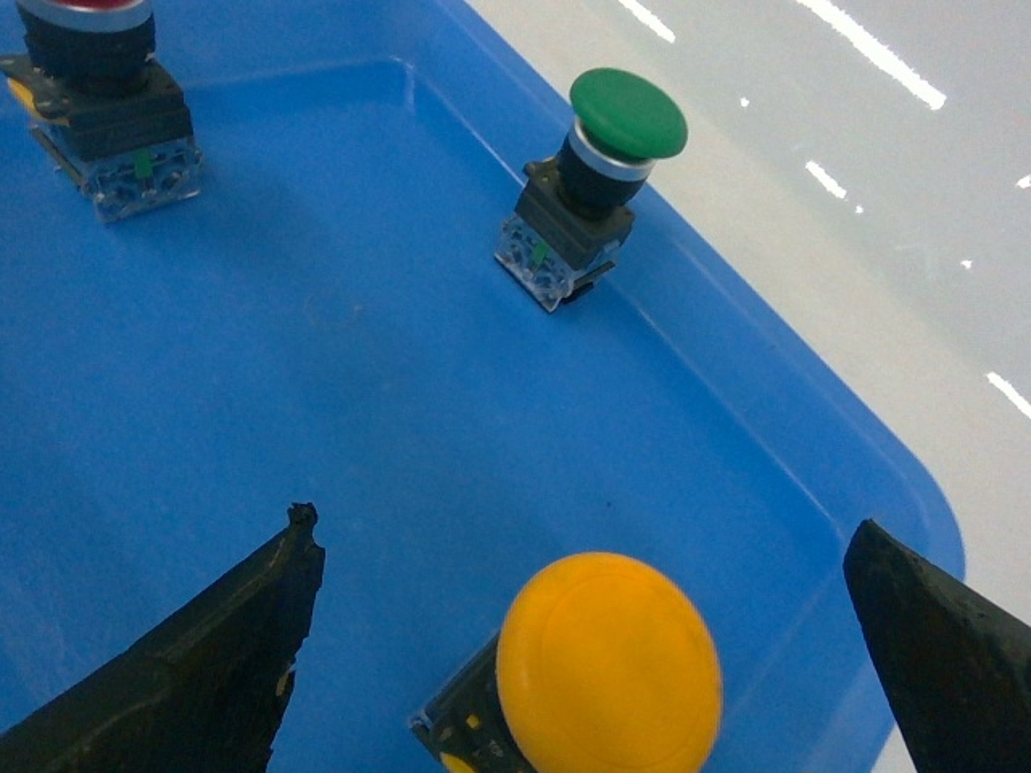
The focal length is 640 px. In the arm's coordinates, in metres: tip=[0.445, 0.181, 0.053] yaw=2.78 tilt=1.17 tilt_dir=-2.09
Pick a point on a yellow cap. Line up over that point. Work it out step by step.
Yellow cap: pixel (609, 688)
Spot straight below the gripper: (566, 557)
Error right in the picture ≈ 0.006 m
Error up in the picture ≈ -0.020 m
Picture right, in the arm's axes = (cos(yaw), sin(yaw)) = (cos(2.78), sin(2.78)) = (-0.935, 0.354)
Picture up, in the arm's axes = (-sin(yaw), cos(yaw)) = (-0.354, -0.935)
Move = error right × picture right + error up × picture up = 0.006 × (-0.935, 0.354) + (-0.020) × (-0.354, -0.935) = (0.001, 0.021) m
Target = tip + move = (0.445, 0.181) + (0.001, 0.021) = (0.446, 0.202) m
Distance to move = √(0.001² + 0.021²) = 0.021 m
Lined up to begin with (within 0.02 m)? 0.021 ≥ 0.02, so no
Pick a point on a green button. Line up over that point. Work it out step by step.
Green button: pixel (629, 113)
Spot straight below the gripper: (566, 557)
Error right in the picture ≈ 0.021 m
Error up in the picture ≈ 0.139 m
Picture right, in the arm's axes = (cos(yaw), sin(yaw)) = (cos(2.78), sin(2.78)) = (-0.935, 0.354)
Picture up, in the arm's axes = (-sin(yaw), cos(yaw)) = (-0.354, -0.935)
Move = error right × picture right + error up × picture up = 0.021 × (-0.935, 0.354) + 0.139 × (-0.354, -0.935) = (-0.069, -0.123) m
Target = tip + move = (0.445, 0.181) + (-0.069, -0.123) = (0.376, 0.058) m
Distance to move = √((-0.069)² + (-0.123)²) = 0.141 m
Lined up to begin with (within 0.02 m)? 0.141 ≥ 0.02, so no
